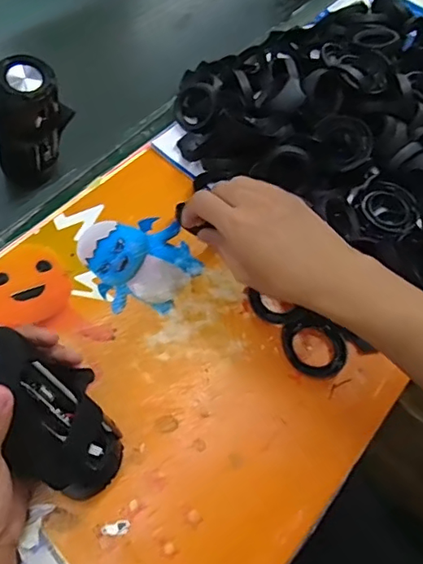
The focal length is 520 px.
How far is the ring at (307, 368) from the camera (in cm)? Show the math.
Opposite edges: (282, 346), (347, 346)
Real size: about 6.3 cm
Size in pixels = 347 - 282 = 65 px
Depth = focal length * real size / size in pixels = 520 * 6.3 / 65 = 50.4 cm
